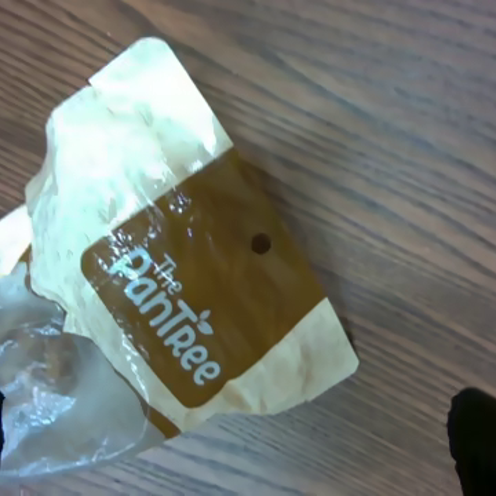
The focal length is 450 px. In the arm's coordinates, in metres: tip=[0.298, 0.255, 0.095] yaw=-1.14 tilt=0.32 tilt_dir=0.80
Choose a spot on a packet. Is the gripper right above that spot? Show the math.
Packet: pixel (131, 305)
Spot straight below the gripper: (258, 318)
Offset right in the picture ≈ -0.042 m
Offset up in the picture ≈ 0.007 m
Picture right, in the arm's axes = (cos(yaw), sin(yaw)) = (cos(-1.14), sin(-1.14)) = (0.418, -0.909)
Picture up, in the arm's axes = (-sin(yaw), cos(yaw)) = (0.909, 0.418)
Move = offset right × picture right + offset up × picture up = -0.042 × (0.418, -0.909) + 0.007 × (0.909, 0.418) = (-0.011, 0.041) m
Target = tip + move = (0.298, 0.255) + (-0.011, 0.041) = (0.287, 0.296) m
Distance to move = √((-0.011)² + 0.041²) = 0.042 m
Lined up (within 0.02 m)? 0.042 ≥ 0.02, so no
